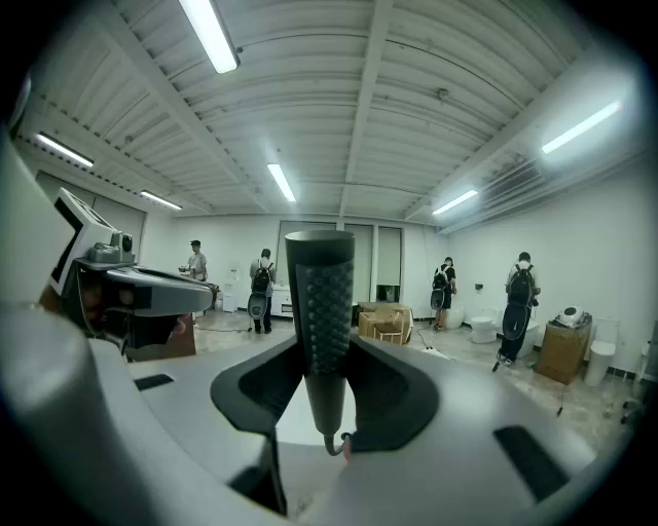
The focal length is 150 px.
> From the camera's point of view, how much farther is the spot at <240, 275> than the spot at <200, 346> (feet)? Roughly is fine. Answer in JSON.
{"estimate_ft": 7}
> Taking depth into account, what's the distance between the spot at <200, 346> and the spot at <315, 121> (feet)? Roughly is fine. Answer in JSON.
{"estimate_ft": 11}
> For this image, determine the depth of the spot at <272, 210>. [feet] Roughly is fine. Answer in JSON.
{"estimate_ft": 13}
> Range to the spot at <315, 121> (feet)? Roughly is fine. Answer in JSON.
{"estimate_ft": 5}
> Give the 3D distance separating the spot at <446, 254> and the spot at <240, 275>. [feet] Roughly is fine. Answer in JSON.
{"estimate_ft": 19}
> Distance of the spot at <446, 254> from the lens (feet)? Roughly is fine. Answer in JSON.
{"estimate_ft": 13}
